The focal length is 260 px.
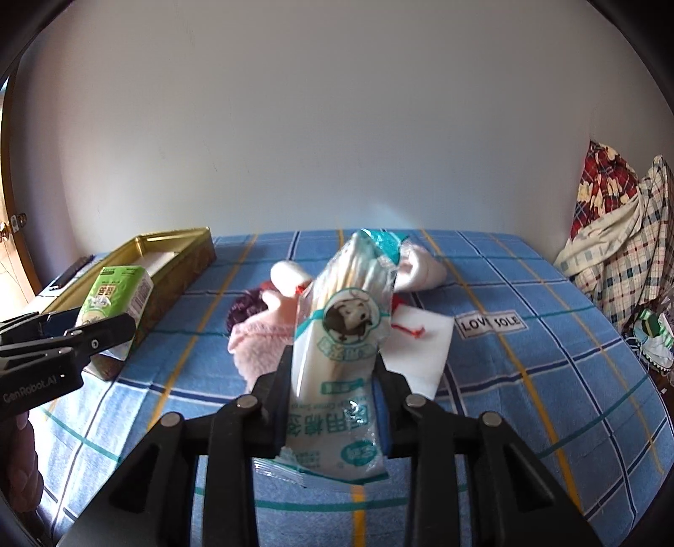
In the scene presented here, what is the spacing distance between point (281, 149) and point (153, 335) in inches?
13.87

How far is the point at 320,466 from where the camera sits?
2.95 inches

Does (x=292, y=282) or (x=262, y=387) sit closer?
(x=262, y=387)

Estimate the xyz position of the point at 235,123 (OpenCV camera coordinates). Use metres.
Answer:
(-0.165, -0.290, 0.364)

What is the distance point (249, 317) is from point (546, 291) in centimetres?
39.4

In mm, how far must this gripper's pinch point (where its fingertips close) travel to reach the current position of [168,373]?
168

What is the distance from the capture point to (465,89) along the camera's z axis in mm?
317

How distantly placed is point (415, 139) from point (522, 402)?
1.387 ft

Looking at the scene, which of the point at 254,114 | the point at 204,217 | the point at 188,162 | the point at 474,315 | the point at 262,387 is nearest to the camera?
the point at 262,387

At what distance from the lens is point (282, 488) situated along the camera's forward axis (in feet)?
0.392

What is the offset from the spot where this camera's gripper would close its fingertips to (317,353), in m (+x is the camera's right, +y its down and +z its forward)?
(-0.006, -0.013, -0.037)

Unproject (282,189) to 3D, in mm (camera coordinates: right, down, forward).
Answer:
(-85, -176, 435)

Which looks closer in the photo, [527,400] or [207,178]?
[527,400]

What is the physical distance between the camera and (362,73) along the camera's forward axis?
31.9cm

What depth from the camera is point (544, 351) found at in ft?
0.625

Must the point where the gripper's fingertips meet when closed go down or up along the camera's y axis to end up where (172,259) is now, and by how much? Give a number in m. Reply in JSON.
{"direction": "up", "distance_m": 0.072}

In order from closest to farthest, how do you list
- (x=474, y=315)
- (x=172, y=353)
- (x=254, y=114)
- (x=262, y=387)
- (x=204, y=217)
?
1. (x=262, y=387)
2. (x=172, y=353)
3. (x=474, y=315)
4. (x=254, y=114)
5. (x=204, y=217)

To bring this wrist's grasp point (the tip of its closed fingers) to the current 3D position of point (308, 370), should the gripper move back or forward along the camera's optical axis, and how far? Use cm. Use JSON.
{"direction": "back", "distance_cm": 3.9}

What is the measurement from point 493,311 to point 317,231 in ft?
1.063

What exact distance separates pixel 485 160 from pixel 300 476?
548 mm

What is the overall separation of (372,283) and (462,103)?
0.470m

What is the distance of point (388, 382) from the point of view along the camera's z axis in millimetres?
87

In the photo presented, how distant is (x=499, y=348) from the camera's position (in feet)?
0.670

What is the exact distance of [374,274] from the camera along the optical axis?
3.86 inches

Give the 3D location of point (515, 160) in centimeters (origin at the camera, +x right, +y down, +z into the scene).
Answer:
(38.5, -26.4, 38.2)

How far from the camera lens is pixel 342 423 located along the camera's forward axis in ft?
0.274

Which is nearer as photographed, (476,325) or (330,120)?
(476,325)
